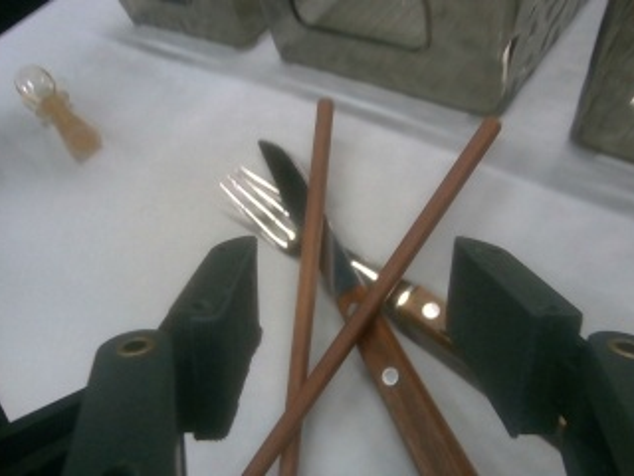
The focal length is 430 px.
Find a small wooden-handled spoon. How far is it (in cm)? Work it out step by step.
Position in the image: (58, 114)
Edges: (44, 122), (69, 102)
Span in pixels = sqrt((69 - 44)^2 + (122 - 102)^2) = 32 px
Physical span ≈ 2.2 cm
Depth = focal length * physical span / span in pixels = 430 * 2.2 / 32 = 29.6 cm
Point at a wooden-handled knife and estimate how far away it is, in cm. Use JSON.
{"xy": [292, 187], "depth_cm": 20.6}
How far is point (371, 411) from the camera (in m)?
0.15
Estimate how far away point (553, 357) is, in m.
0.07
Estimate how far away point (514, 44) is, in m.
0.18
